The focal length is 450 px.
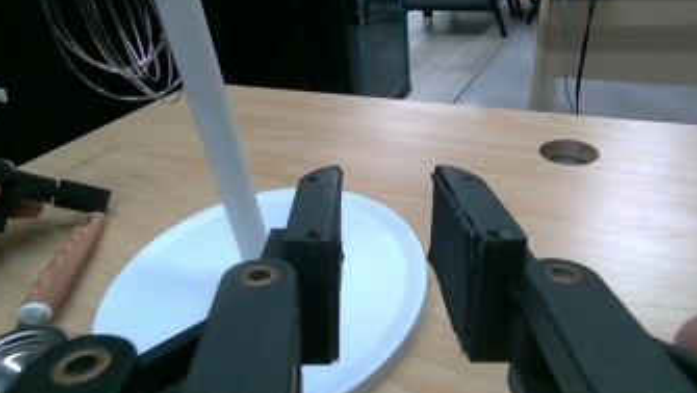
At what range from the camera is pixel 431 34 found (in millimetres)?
3368

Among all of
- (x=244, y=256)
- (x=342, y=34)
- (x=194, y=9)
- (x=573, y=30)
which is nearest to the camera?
(x=194, y=9)

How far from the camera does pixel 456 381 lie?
226 mm

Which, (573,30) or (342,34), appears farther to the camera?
(342,34)

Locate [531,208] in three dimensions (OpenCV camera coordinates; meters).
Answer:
(0.138, 0.009, 0.336)

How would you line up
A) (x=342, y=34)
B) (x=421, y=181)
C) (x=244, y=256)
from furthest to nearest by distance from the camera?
(x=342, y=34)
(x=421, y=181)
(x=244, y=256)

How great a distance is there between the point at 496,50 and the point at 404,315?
2.88m

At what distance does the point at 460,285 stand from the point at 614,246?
0.26 m

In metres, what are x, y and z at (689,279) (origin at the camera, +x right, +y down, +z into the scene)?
(0.203, 0.049, 0.262)

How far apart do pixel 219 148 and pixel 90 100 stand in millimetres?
1217

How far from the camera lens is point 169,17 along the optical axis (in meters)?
0.20

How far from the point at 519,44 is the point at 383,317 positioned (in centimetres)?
299.6

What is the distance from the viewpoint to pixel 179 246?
0.33 metres

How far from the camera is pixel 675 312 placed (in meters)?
0.24

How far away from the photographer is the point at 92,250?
1.177 feet

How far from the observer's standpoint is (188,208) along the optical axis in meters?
0.40

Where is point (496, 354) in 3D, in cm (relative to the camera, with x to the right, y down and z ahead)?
(2.7, 2.8, 8.1)

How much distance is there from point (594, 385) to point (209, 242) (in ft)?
1.02

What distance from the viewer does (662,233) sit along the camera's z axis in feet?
0.97

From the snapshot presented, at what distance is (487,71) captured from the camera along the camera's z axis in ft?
8.24

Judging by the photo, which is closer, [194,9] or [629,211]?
[194,9]

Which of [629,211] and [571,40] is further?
[571,40]

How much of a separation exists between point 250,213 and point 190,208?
6.18 inches
